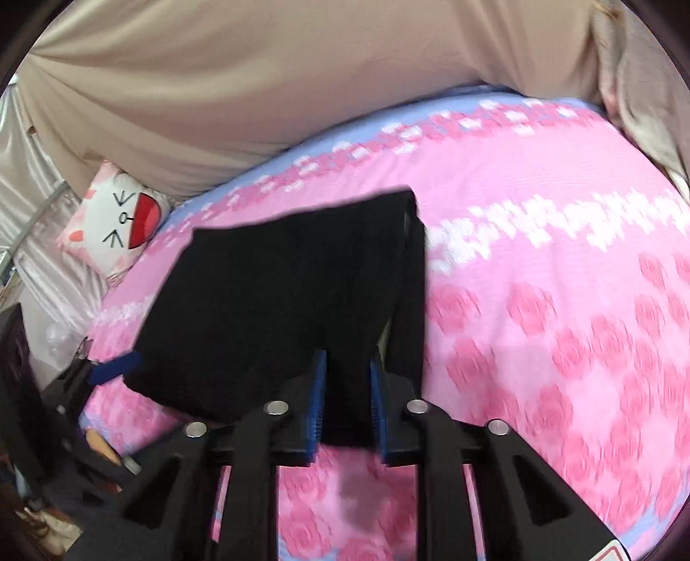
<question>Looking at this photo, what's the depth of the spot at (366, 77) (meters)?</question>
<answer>Around 0.36 m.</answer>
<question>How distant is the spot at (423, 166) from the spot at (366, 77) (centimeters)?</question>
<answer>My estimate is 24 cm.</answer>
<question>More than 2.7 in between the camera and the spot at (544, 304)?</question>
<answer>Yes.</answer>
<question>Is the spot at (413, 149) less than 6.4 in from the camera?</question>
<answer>No.</answer>
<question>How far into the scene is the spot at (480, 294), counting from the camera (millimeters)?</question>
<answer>The spot at (480, 294) sits about 172 mm away.</answer>
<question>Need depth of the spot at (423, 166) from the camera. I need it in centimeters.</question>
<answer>The camera is 30 cm from the spot at (423, 166).</answer>
